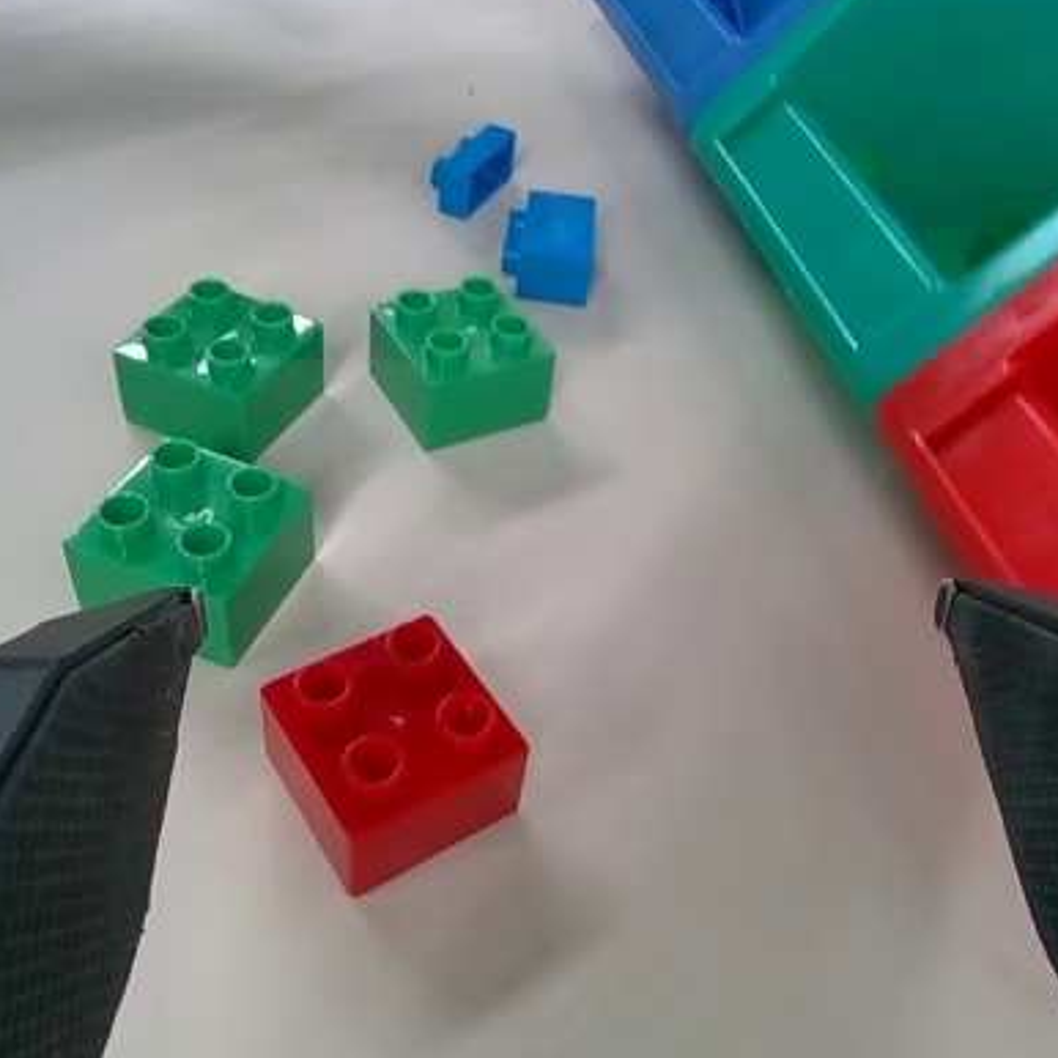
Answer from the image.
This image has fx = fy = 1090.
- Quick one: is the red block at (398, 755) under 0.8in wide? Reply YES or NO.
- NO
